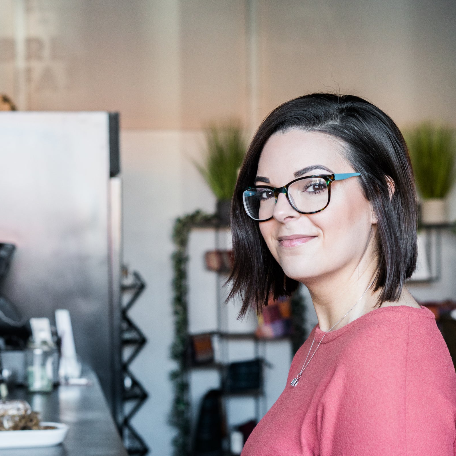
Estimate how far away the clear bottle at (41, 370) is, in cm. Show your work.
Edge pixels: (40, 342), (39, 392)
Actual size ≈ 16.0 cm
Size in the image = √((40 - 39)² + (392 - 342)²) = 50 px
Focal length ≈ 820 px
Depth = focal length × actual size / size in the image = 820 × 16.0 / 50 = 262.4 cm
